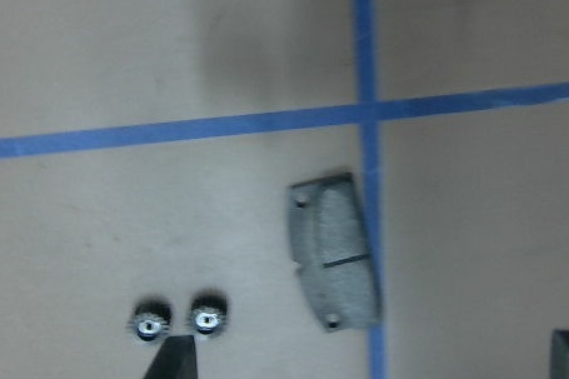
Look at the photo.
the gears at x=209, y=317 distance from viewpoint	31.5cm
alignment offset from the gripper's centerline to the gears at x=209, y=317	left: 7.6cm, then down: 5.7cm
